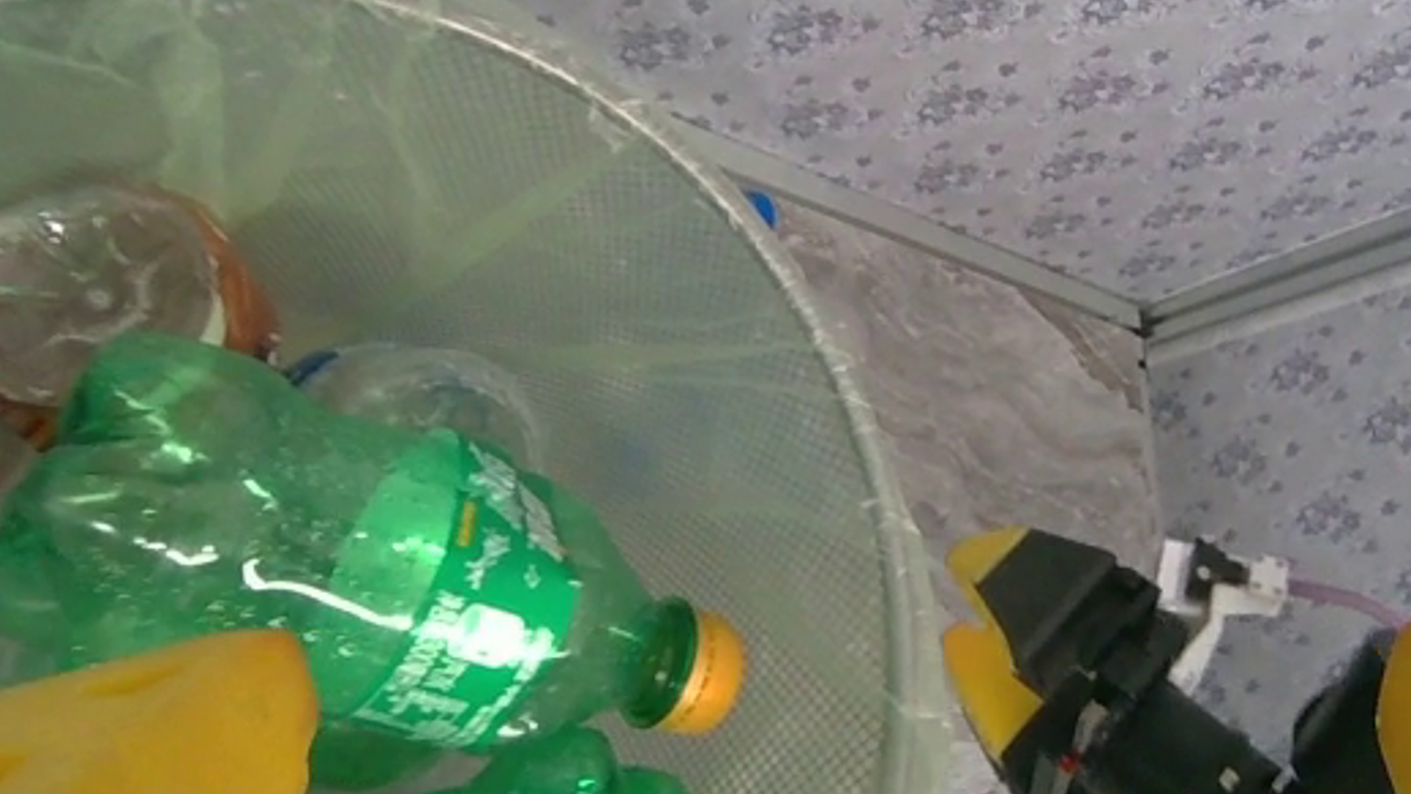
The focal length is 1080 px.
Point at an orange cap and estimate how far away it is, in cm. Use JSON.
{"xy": [719, 667], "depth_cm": 26.2}
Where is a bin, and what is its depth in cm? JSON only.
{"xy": [427, 173], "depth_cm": 27.4}
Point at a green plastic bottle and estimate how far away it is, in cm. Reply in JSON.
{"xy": [465, 604], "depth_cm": 21.1}
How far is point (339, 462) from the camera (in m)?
0.21
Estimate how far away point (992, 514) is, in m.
0.71
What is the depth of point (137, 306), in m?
0.24
